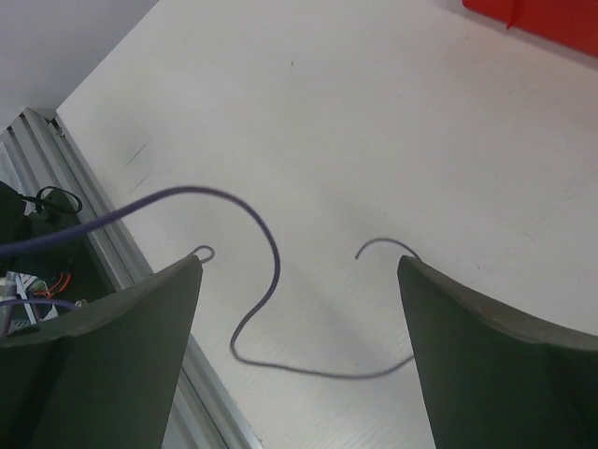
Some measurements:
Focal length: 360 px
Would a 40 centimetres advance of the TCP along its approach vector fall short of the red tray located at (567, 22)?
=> No
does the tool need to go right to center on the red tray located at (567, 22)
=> Yes
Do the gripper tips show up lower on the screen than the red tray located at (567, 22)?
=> Yes
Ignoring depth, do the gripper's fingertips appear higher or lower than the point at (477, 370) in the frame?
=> Higher
